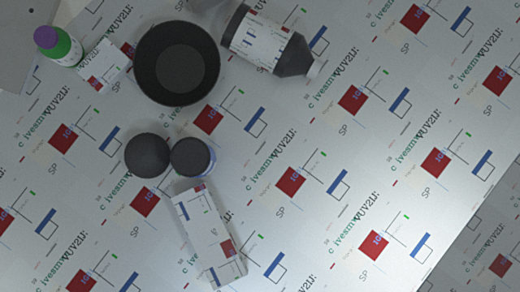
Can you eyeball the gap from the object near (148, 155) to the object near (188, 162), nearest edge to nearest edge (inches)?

0.4 inches

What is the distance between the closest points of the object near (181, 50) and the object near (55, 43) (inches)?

3.2 inches

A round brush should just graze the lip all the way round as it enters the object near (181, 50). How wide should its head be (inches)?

4.8 inches

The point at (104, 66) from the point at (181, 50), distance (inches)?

4.5 inches

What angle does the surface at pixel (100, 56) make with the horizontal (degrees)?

0°

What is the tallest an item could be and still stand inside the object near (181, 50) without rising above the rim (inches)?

1.9 inches

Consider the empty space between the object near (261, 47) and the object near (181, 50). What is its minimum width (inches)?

0.3 inches

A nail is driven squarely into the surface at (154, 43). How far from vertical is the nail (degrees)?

63°

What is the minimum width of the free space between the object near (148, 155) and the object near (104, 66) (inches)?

3.2 inches

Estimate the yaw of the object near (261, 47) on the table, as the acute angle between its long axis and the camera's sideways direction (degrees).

29°

